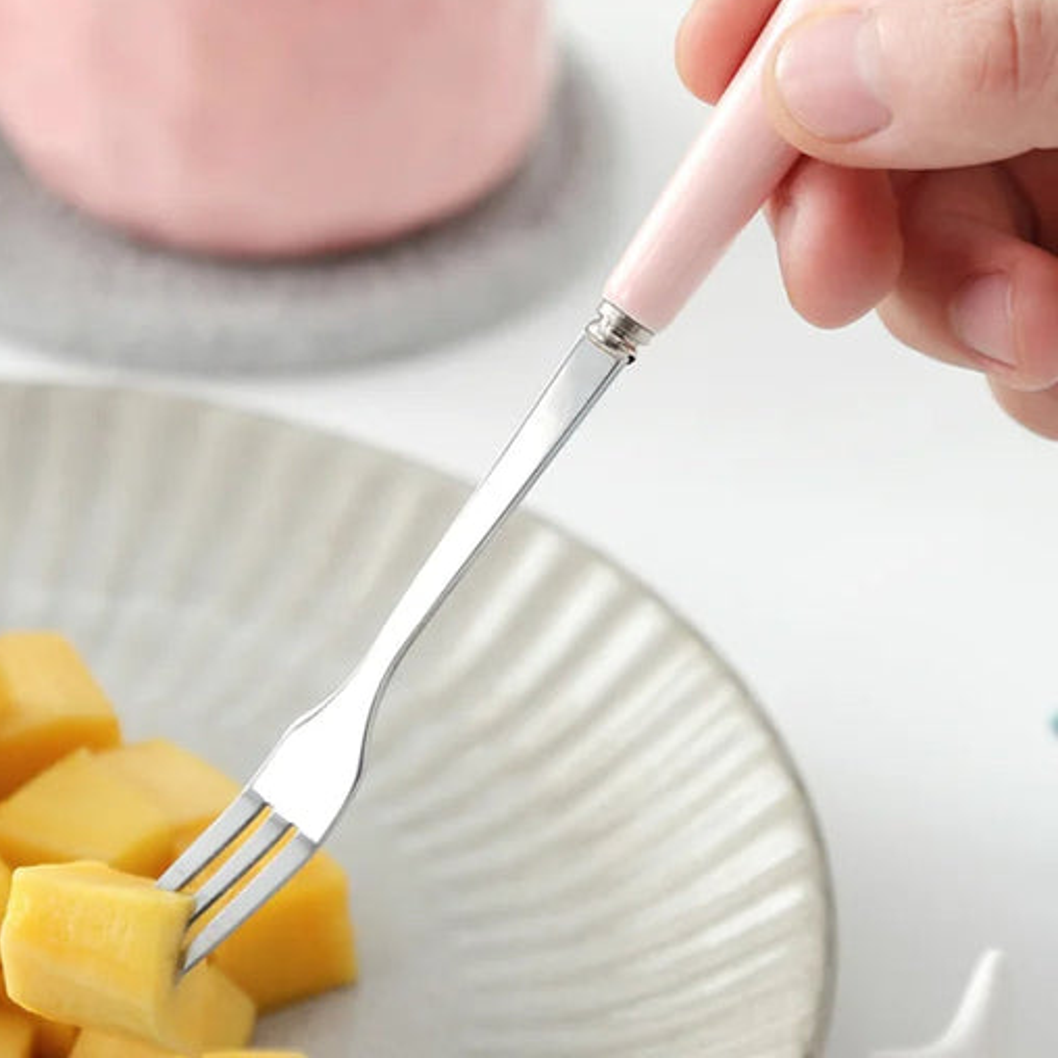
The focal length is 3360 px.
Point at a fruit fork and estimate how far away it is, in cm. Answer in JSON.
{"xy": [625, 323], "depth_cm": 33.7}
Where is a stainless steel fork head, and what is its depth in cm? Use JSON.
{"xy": [346, 717], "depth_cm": 34.5}
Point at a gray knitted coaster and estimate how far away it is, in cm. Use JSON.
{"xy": [200, 298], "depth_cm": 48.5}
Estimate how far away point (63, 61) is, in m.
0.477
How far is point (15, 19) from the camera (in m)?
0.486
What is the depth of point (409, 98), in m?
0.474
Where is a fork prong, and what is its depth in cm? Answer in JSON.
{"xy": [248, 898], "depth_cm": 33.9}
